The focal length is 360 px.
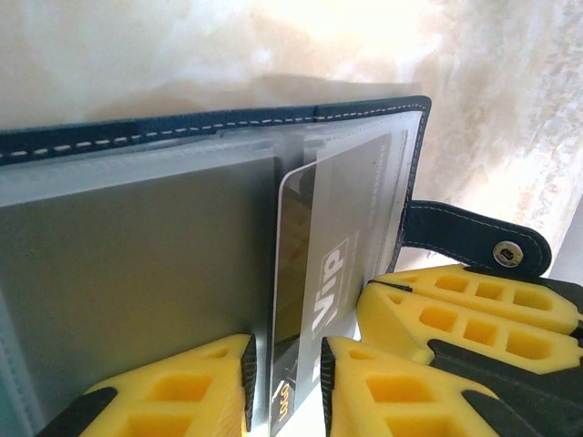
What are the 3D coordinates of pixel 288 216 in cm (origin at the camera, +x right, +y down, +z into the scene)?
(0.1, -0.1, 8.1)

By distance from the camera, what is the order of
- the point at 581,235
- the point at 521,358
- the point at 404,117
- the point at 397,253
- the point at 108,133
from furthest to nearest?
the point at 581,235 → the point at 397,253 → the point at 404,117 → the point at 521,358 → the point at 108,133

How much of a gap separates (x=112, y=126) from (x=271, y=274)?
0.047 m

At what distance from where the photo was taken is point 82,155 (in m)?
0.059

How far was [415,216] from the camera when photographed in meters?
0.143

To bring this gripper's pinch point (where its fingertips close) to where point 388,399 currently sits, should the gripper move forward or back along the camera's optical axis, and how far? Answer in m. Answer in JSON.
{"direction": "back", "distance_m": 0.021}

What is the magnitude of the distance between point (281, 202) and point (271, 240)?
0.014m

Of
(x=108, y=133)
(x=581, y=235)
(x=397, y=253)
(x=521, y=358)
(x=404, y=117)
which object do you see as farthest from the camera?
(x=581, y=235)

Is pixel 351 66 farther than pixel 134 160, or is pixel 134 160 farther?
pixel 351 66

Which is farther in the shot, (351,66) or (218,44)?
(351,66)

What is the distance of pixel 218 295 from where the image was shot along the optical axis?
0.081 m

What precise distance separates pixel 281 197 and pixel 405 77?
0.239 ft

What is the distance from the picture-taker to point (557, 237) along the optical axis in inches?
17.79

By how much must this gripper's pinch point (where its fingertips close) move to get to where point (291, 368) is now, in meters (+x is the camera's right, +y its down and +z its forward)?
(0.001, 0.009, 0.012)

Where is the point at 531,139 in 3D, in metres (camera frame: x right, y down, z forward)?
(0.165, -0.055, 0.237)

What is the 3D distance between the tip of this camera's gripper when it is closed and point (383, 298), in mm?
42

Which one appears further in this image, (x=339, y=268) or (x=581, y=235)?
(x=581, y=235)

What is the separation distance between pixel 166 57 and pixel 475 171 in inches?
6.84

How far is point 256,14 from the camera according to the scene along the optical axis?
0.076 meters

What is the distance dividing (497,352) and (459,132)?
0.103m

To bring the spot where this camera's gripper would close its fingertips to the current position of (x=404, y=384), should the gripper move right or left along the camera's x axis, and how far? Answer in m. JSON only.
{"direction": "right", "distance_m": 0.023}

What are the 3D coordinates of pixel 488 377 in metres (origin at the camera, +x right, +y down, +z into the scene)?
(0.050, 0.038, 0.086)

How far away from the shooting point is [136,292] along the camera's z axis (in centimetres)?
6.6

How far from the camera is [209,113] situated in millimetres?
75

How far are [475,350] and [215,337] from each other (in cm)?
6.9

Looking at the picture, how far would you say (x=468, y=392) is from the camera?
0.207 ft

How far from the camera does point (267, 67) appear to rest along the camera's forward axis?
3.24 inches
